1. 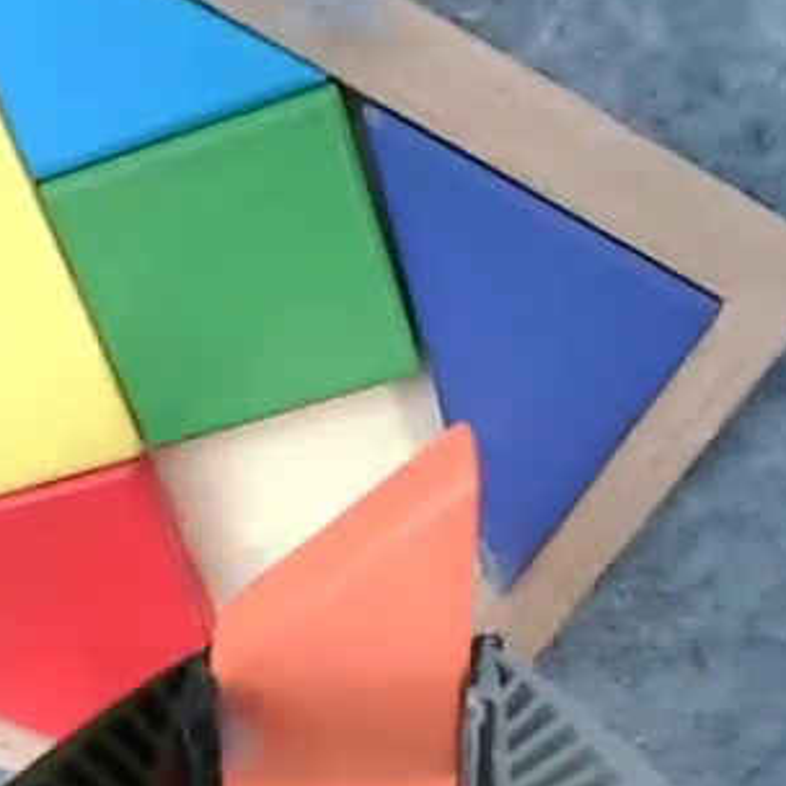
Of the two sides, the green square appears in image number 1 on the left.
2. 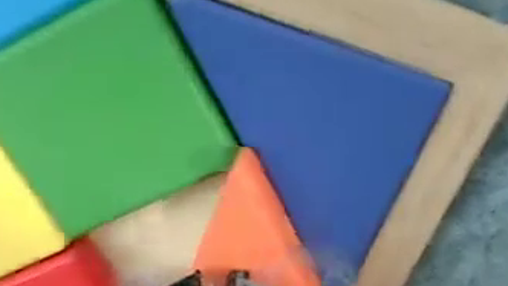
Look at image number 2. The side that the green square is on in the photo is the left.
